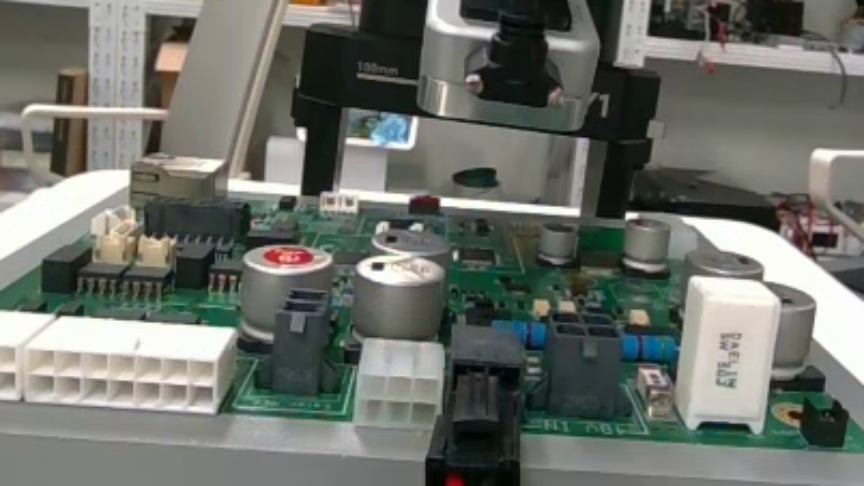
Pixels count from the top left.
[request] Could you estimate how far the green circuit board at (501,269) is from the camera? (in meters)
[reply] 0.232
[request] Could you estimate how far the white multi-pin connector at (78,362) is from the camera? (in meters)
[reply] 0.142
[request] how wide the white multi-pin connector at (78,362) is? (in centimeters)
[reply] 1.5
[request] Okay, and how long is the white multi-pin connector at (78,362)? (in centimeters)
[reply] 3.5
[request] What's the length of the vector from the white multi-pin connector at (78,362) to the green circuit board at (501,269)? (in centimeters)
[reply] 11.6
